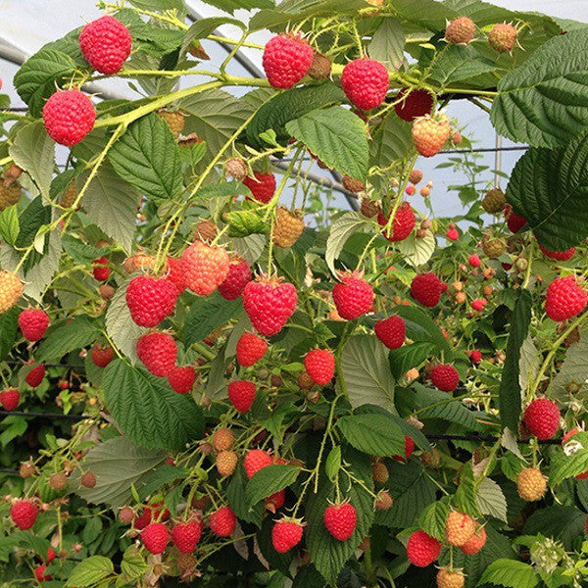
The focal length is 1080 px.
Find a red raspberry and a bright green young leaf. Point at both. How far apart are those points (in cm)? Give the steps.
Red raspberry: pixel (269, 304), depth ≈ 47.7 cm
Bright green young leaf: pixel (334, 139), depth ≈ 46.5 cm
Gap in the image plane ≈ 7.6 cm
Depth gap = 47.7 − 46.5 = 1.2 cm
Distance = √(gap in the image plane² + depth gap²) = √(7.6² + 1.2²) = 7.7 cm
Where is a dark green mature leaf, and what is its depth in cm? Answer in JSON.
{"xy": [514, 363], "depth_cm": 54.6}
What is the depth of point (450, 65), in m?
0.50
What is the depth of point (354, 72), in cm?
47.0
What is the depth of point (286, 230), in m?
0.52
